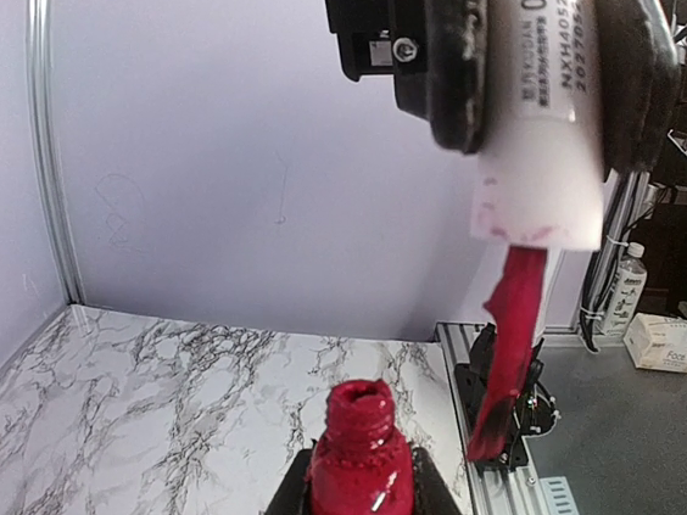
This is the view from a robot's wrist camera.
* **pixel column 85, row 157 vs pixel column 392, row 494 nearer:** pixel column 392, row 494
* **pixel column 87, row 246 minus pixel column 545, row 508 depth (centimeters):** 31.4
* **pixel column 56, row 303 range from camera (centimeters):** 68.3
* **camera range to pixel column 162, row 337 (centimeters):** 63.2
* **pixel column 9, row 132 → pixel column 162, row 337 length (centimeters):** 44.5
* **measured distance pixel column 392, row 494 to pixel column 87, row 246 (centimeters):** 80.5
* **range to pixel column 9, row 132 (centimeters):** 51.1
